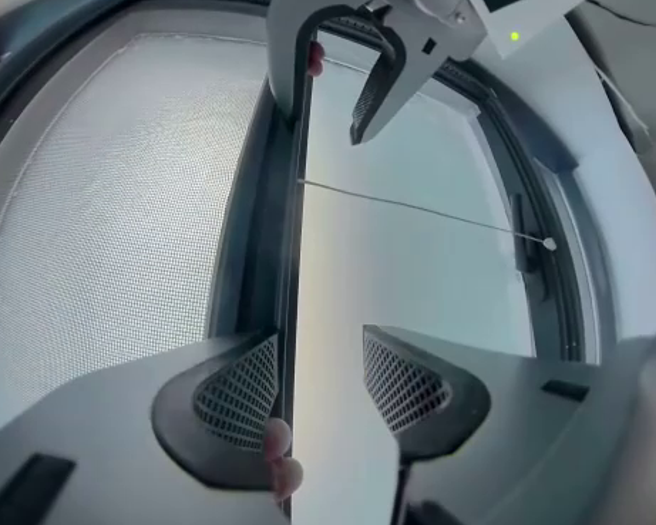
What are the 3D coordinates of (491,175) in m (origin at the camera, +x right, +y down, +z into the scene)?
(0.347, -0.170, 0.366)

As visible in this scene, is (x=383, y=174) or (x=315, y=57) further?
(x=383, y=174)

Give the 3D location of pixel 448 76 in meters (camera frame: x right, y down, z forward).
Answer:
(0.259, -0.374, 0.311)

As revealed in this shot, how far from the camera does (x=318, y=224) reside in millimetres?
210

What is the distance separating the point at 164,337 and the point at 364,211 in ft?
0.74

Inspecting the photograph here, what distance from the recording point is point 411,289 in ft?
0.75

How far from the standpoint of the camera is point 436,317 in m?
0.23

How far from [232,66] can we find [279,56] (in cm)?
24.4

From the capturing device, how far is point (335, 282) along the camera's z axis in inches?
7.96

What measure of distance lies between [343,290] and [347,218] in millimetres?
77

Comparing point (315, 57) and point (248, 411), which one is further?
point (315, 57)

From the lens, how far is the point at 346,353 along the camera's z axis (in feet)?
0.62

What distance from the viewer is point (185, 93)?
0.625 feet

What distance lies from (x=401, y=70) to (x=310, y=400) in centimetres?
25.8

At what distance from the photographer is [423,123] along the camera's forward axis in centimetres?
33.1

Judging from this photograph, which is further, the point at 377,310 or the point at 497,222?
the point at 497,222

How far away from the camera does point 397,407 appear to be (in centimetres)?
9.1

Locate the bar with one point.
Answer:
[292,252]
